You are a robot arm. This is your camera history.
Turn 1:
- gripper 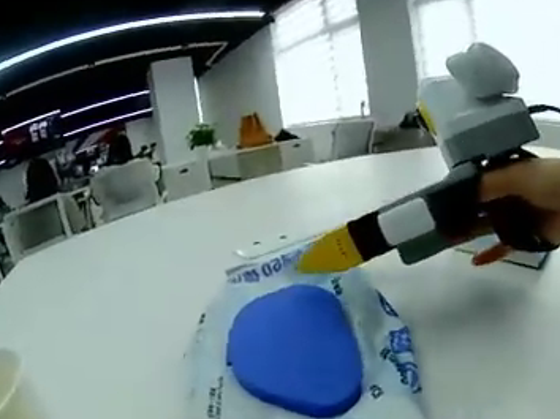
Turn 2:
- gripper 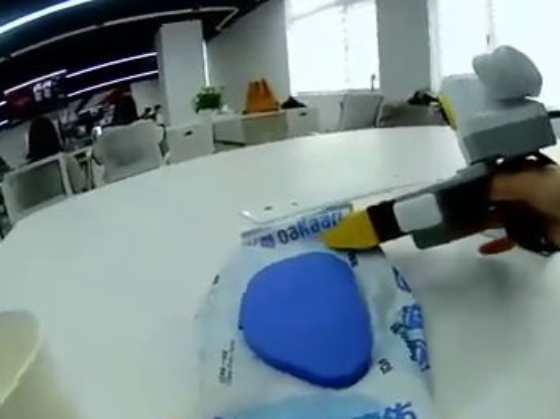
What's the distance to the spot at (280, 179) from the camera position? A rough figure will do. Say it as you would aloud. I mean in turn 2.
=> Fifty-seven centimetres
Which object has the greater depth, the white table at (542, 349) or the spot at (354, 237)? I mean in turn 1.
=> The spot at (354, 237)
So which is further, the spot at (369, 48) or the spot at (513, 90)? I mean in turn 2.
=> The spot at (369, 48)
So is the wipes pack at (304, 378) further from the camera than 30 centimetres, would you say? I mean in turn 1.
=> No
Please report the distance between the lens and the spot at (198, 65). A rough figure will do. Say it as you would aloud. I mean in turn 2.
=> Four hundred eighty-eight centimetres
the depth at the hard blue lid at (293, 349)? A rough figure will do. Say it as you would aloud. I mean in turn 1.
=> Eighteen centimetres
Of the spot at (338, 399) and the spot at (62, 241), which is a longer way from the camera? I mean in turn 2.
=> The spot at (62, 241)
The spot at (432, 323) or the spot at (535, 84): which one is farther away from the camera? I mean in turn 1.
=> The spot at (535, 84)
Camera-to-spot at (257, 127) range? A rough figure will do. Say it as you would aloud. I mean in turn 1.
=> Three hundred forty-one centimetres
